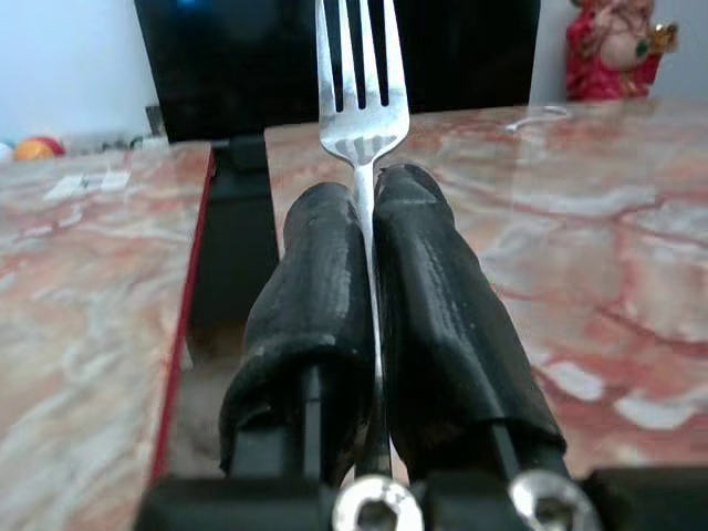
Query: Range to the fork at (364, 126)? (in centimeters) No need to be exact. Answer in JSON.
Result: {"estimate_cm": 11}
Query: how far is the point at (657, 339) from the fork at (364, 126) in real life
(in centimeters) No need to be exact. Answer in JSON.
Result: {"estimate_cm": 25}
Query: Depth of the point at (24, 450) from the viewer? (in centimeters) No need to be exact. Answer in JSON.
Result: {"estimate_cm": 23}
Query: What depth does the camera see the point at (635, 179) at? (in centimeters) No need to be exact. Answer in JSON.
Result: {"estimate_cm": 51}
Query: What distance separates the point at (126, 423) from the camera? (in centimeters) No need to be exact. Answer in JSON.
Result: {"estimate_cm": 25}
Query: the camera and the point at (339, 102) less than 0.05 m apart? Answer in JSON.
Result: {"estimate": false}
